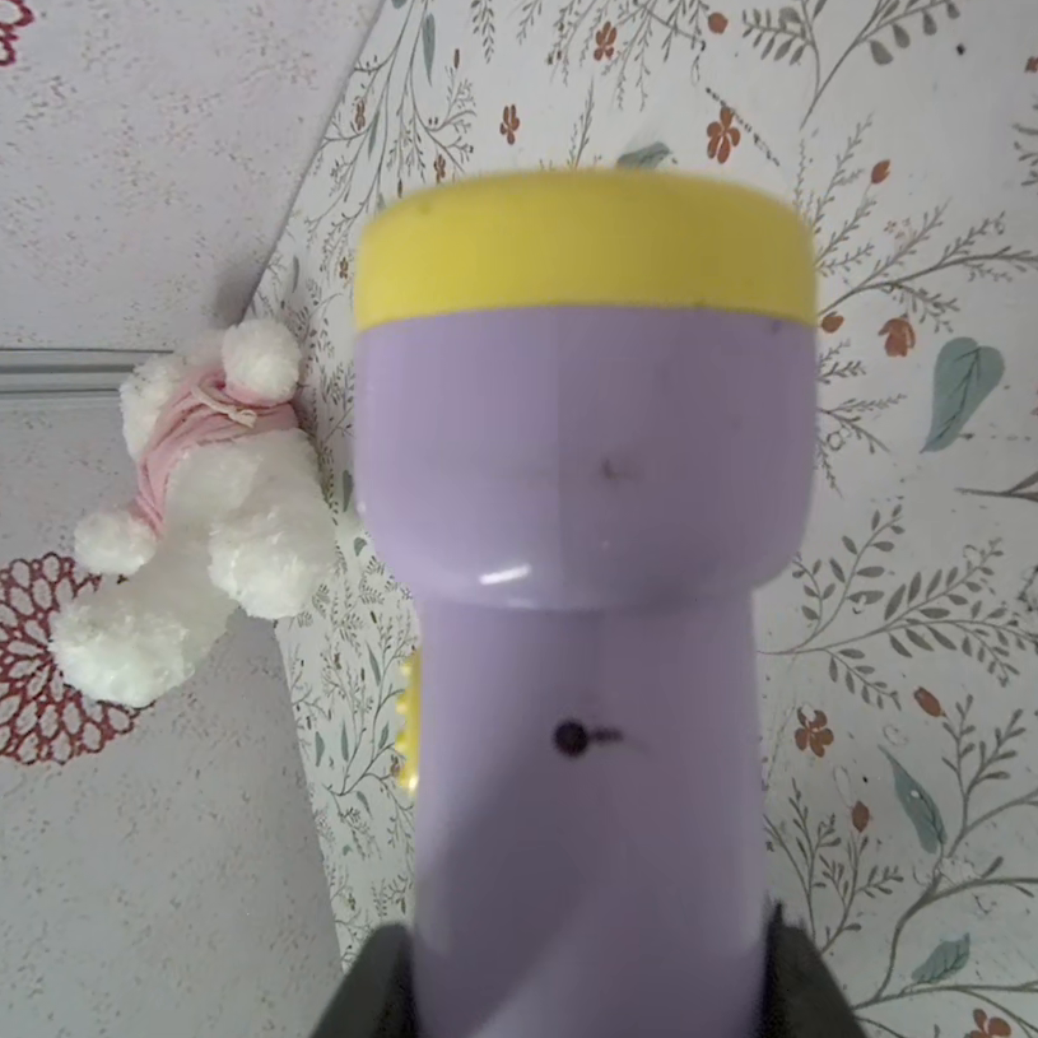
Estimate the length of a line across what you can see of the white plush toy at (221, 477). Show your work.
Real size ≈ 24.1 cm
Opposite edges: (167, 691), (263, 318)
Size in pixels = sqrt((263 - 167)^2 + (691 - 318)^2) = 385 px
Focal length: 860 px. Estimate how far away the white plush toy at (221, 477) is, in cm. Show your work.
Distance = focal length * real size / size in pixels = 860 * 24.1 / 385 = 53.8 cm
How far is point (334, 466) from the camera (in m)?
0.628
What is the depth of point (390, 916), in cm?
62.1
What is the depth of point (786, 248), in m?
0.080
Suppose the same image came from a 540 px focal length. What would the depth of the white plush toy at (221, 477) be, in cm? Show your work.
Distance = focal length * real size / size in pixels = 540 * 24.1 / 385 = 33.8 cm
